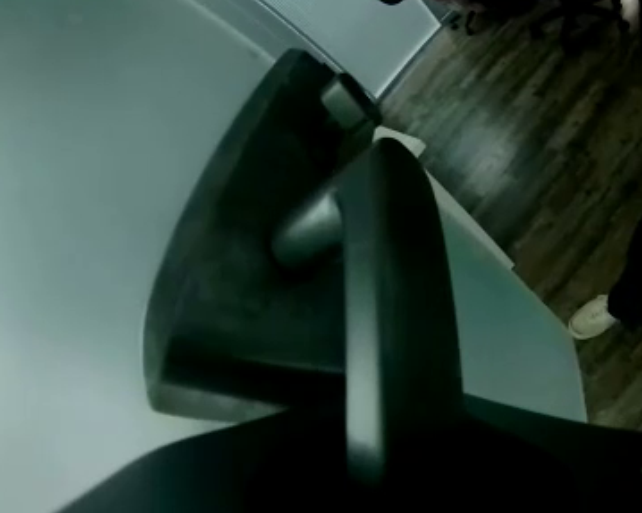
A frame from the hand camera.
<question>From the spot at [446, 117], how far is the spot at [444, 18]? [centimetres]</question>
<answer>194.9 cm</answer>
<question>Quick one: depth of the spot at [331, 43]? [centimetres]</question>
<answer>226.7 cm</answer>
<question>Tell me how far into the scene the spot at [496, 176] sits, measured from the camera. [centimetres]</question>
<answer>105.5 cm</answer>
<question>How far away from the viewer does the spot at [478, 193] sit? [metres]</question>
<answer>1.101 m</answer>
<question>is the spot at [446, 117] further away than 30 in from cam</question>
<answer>yes</answer>
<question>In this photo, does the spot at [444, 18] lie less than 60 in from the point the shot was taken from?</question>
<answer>no</answer>
